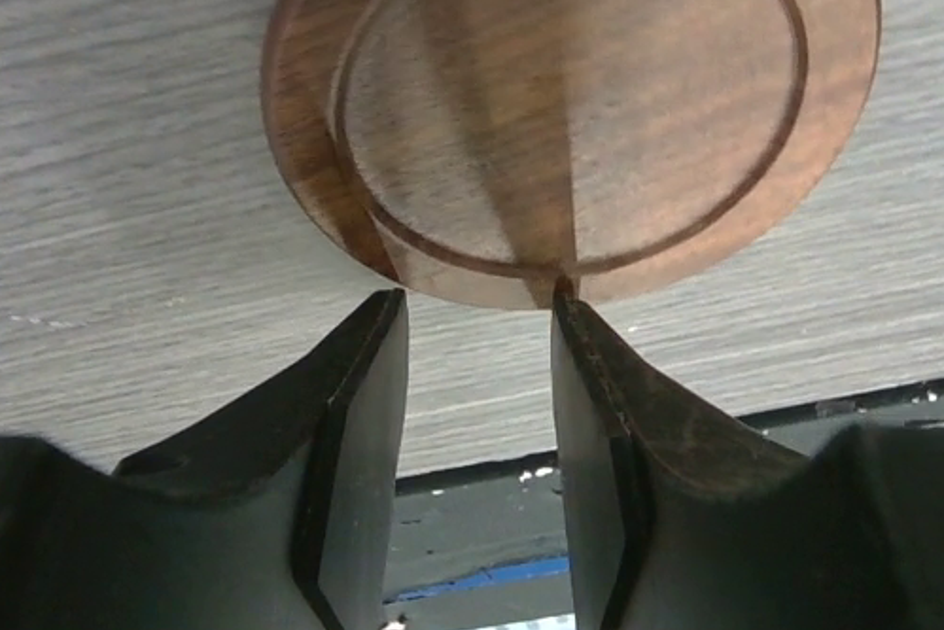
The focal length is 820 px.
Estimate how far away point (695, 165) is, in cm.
13.0
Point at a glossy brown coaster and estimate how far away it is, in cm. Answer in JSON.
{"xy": [576, 25], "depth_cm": 10.9}
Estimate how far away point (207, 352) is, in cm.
16.3
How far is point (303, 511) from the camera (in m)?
0.067
